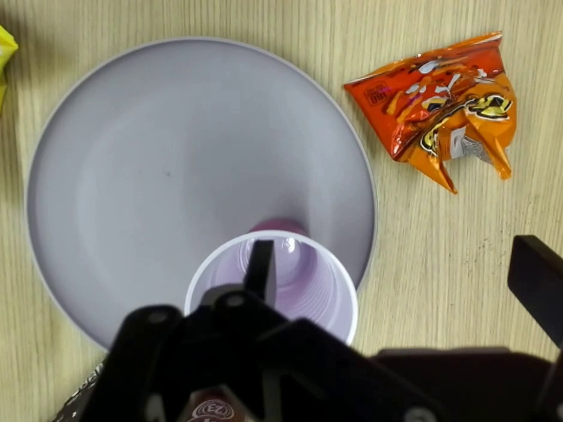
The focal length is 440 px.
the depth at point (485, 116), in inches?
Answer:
Looks like 10.9 inches.
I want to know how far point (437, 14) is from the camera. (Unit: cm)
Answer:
32.0 centimeters from the camera.
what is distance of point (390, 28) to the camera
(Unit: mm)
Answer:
The depth is 323 millimeters.
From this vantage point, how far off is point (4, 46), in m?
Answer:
Somewhere near 0.299 meters.
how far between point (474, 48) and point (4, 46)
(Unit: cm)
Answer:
Somewhere around 32.0 centimeters.
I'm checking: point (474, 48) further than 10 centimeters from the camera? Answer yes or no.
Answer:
yes
